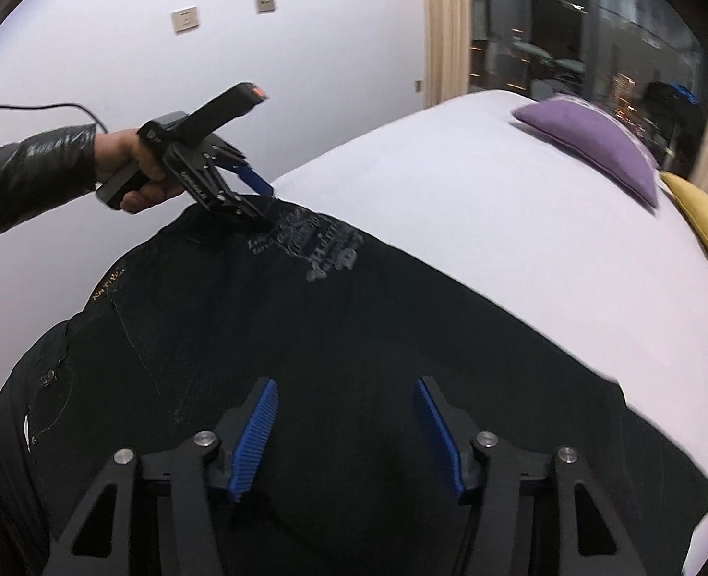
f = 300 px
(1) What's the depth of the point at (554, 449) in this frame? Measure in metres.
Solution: Looks like 0.14m.
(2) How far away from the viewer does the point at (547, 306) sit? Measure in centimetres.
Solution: Around 21cm.
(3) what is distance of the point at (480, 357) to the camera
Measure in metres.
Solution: I'd say 0.19m.
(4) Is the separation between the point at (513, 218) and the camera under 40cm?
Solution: yes
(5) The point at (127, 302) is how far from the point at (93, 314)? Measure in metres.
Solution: I'd say 0.05m.
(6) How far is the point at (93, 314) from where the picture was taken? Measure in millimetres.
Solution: I'd say 214mm.
